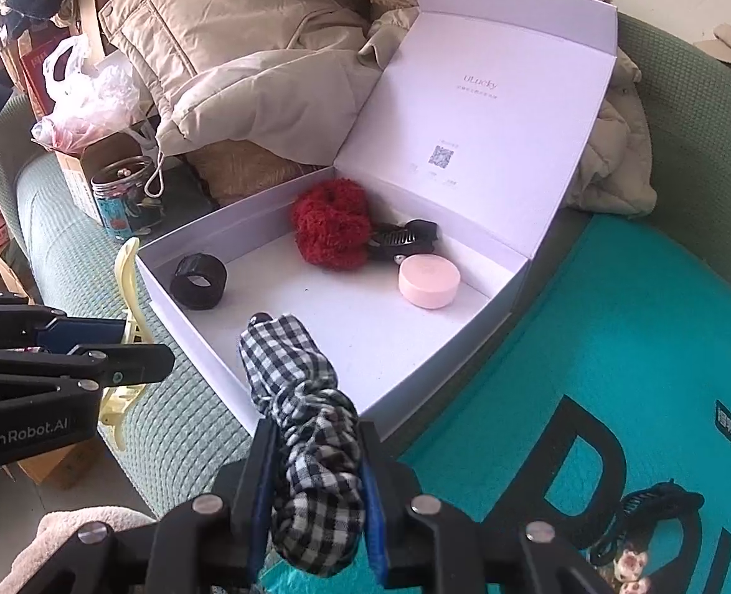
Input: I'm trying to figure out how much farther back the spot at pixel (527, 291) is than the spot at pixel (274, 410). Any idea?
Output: It's 22.9 centimeters farther away.
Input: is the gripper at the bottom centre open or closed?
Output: it's closed around a piece of checked fabric.
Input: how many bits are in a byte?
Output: eight bits
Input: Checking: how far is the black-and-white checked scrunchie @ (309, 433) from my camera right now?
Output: 9.9 centimeters or so.
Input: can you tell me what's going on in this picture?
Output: two robot grippers hold a pale yellow hair clip and a checked scrunchie near an open white box of hair accessories and small items on a green sofa.
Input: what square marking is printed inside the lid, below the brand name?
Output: a qr code
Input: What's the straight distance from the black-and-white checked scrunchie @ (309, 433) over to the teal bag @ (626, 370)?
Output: Around 30.2 centimeters.
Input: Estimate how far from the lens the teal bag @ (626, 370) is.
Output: The teal bag @ (626, 370) sits about 27.3 centimeters away.
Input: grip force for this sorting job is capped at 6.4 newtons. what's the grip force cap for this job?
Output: 6.4 newtons
